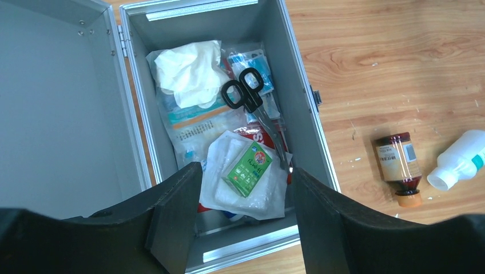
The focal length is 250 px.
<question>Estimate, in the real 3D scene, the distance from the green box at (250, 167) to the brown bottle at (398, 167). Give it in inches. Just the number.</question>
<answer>8.0</answer>
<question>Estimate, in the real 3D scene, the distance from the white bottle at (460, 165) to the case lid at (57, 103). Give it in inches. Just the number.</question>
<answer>18.5</answer>
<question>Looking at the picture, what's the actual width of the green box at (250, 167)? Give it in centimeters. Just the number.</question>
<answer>3.2</answer>
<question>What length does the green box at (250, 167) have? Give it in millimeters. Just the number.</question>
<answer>56</answer>
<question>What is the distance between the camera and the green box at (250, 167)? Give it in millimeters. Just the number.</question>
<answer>275</answer>
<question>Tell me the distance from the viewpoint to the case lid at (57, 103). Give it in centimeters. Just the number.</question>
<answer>20.4</answer>
